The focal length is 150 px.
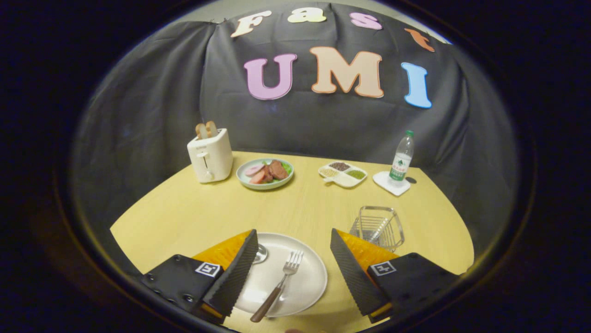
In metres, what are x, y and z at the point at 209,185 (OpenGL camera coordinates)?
(-0.321, -0.053, -0.482)

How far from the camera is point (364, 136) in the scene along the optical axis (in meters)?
0.651

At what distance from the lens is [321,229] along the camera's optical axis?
1.071 ft

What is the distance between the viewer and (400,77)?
43.6 centimetres

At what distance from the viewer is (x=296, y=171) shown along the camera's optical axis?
57.7 centimetres

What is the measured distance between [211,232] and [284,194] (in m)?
0.248

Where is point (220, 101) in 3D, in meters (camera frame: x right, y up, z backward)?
(-0.439, 0.459, -0.690)

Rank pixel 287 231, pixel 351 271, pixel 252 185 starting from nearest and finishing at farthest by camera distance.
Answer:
pixel 351 271 < pixel 287 231 < pixel 252 185

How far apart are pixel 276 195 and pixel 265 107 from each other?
0.513 m

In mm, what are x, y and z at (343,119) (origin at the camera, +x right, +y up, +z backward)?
(206, 278, -634)

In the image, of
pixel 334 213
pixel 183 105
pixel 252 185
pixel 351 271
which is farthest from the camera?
pixel 183 105

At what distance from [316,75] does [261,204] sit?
640 mm

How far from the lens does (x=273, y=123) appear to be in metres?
0.720

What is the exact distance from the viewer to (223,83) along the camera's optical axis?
2.027 feet

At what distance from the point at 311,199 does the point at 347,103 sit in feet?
1.645

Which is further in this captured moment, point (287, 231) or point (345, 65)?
point (345, 65)

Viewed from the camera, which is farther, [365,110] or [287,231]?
[365,110]

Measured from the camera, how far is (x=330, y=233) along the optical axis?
12.35 inches

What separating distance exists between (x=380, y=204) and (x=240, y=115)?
31.32 inches

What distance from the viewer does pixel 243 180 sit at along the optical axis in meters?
0.502

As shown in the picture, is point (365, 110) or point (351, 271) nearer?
point (351, 271)

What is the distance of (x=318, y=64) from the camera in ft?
1.655

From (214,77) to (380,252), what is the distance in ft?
3.375
